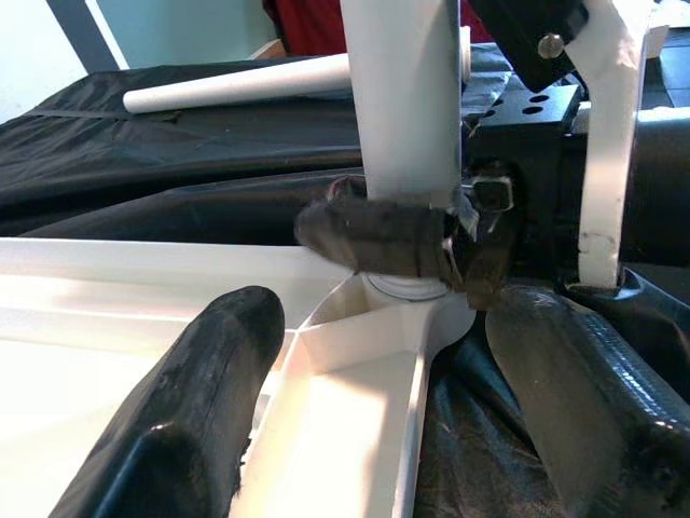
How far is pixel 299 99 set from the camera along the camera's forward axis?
43.4 cm

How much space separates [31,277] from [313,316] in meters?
0.188

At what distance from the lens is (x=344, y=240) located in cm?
14.7

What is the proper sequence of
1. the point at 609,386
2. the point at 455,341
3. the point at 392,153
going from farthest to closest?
the point at 455,341 → the point at 392,153 → the point at 609,386

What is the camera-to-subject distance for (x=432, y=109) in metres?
0.131

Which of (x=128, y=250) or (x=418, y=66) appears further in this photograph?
(x=128, y=250)

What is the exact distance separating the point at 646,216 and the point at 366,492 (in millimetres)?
117

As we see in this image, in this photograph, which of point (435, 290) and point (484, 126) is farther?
point (435, 290)

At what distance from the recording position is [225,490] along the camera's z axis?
0.068 m

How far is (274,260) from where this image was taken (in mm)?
210

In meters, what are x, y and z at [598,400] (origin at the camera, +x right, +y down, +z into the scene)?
(0.036, 0.021, 0.063)

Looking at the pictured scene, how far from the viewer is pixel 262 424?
6.22 inches

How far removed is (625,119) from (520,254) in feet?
0.155

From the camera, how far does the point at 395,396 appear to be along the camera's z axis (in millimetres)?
166

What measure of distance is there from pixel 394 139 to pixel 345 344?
84mm

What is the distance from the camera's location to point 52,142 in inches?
18.55

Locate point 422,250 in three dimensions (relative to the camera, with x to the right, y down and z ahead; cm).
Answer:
(2.2, -0.2, 13.1)

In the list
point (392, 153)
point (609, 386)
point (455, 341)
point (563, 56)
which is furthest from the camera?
point (455, 341)

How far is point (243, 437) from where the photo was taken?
3.00 inches

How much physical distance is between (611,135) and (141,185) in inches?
12.28

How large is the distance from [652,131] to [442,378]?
0.385 feet

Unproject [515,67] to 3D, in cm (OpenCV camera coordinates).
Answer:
(4.3, -4.9, 11.1)

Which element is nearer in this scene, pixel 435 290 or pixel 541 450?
pixel 541 450
